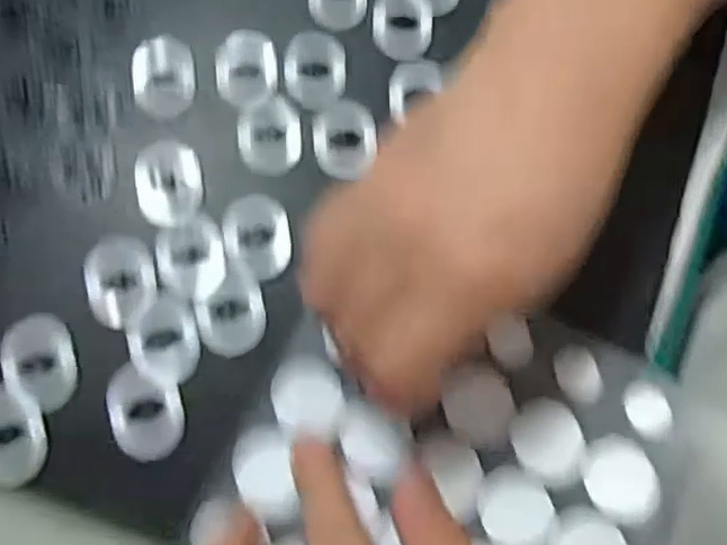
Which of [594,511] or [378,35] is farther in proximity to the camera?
[378,35]

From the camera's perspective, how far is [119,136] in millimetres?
294

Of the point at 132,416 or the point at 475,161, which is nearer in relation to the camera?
the point at 475,161

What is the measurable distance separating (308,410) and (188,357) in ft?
0.179

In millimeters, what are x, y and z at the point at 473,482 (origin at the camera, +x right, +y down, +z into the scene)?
(43, 83, 261)

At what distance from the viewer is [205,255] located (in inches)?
11.13

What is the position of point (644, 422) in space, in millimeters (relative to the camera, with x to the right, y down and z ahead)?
(114, 61, 269)

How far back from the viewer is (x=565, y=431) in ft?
0.874

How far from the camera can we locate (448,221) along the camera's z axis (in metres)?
0.199

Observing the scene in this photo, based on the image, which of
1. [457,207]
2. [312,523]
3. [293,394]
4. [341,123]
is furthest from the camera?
[341,123]

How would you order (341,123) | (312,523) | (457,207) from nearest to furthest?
(457,207)
(312,523)
(341,123)

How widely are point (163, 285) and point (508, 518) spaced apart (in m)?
0.168

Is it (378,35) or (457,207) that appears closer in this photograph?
(457,207)

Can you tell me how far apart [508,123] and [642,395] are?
131 mm

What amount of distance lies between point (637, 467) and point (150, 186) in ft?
0.765

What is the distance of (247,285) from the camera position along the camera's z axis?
0.281 metres

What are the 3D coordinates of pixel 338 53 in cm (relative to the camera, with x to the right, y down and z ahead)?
(-1.2, -10.1, 30.7)

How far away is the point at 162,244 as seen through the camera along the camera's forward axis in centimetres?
28.3

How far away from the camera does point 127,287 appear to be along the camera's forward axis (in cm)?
27.8

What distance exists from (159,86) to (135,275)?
90 millimetres

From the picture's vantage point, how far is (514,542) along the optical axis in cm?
25.6

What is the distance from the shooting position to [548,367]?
27.6 centimetres

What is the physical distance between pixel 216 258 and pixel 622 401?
7.07 inches
